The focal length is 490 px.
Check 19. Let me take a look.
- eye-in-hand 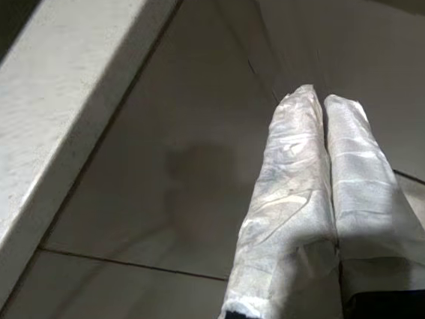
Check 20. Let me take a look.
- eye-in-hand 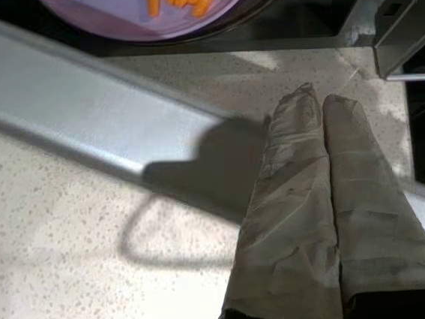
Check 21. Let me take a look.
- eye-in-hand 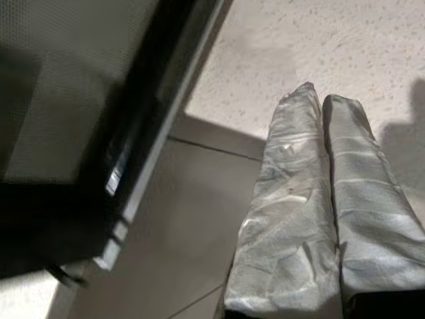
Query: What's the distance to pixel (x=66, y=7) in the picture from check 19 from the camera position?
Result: Measured from the camera, pixel (x=66, y=7) in the picture from check 19 is 45.4 cm away.
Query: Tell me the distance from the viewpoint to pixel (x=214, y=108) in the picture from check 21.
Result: Pixel (x=214, y=108) in the picture from check 21 has a depth from the camera of 46.6 cm.
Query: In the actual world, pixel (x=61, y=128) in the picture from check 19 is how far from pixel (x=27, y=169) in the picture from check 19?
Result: The direct distance between pixel (x=61, y=128) in the picture from check 19 and pixel (x=27, y=169) in the picture from check 19 works out to 4.2 cm.
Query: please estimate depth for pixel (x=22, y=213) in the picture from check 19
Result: The estimated depth of pixel (x=22, y=213) in the picture from check 19 from the camera is 40.8 cm.
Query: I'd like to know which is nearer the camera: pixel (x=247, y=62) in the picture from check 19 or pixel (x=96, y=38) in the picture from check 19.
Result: Between pixel (x=247, y=62) in the picture from check 19 and pixel (x=96, y=38) in the picture from check 19, the one that comes first in depth is pixel (x=96, y=38) in the picture from check 19.
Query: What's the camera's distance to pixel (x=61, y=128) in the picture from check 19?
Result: The camera is separated from pixel (x=61, y=128) in the picture from check 19 by 41.4 cm.
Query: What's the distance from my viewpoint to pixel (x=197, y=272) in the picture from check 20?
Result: Pixel (x=197, y=272) in the picture from check 20 has a depth from the camera of 44.6 cm.
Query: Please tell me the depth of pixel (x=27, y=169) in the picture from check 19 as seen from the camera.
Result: Pixel (x=27, y=169) in the picture from check 19 lies at roughly 41.3 cm from the camera.
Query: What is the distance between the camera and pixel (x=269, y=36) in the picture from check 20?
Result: The camera's distance to pixel (x=269, y=36) in the picture from check 20 comes out to 42.5 cm.
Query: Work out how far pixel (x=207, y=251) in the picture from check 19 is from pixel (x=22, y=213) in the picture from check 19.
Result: The distance from pixel (x=207, y=251) in the picture from check 19 to pixel (x=22, y=213) in the picture from check 19 is 45.9 cm.
